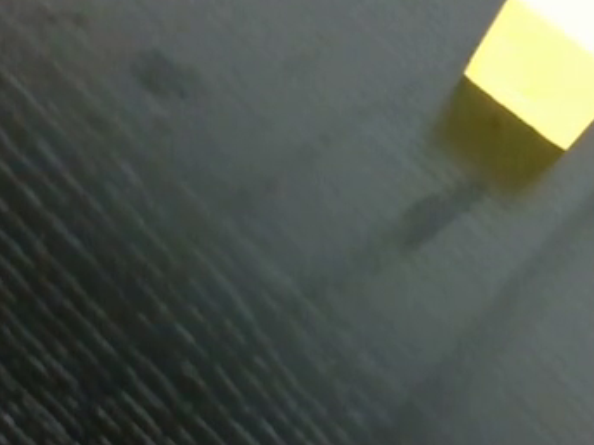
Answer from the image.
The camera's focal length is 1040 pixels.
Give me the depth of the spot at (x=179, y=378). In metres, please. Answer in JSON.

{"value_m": 0.24}

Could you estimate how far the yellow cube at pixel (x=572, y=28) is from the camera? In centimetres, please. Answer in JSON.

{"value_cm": 26}

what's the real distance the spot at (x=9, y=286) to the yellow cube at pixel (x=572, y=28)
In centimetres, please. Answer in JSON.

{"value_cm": 15}

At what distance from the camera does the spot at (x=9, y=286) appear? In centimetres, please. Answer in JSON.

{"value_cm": 23}

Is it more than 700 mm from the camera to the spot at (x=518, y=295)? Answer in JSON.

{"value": false}

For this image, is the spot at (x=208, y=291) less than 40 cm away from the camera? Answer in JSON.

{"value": true}

